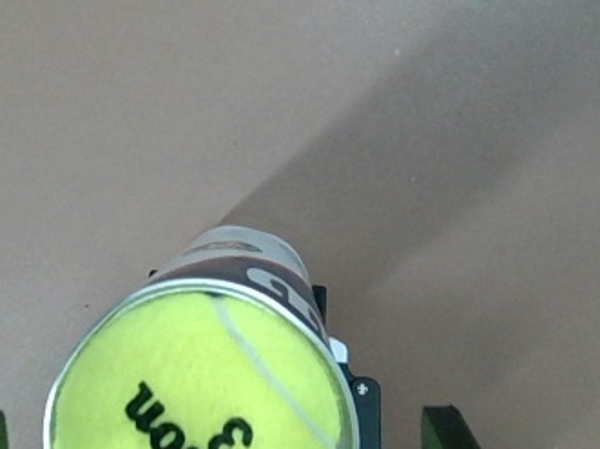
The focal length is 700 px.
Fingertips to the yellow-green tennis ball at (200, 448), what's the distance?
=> Approximately 0.7 cm.
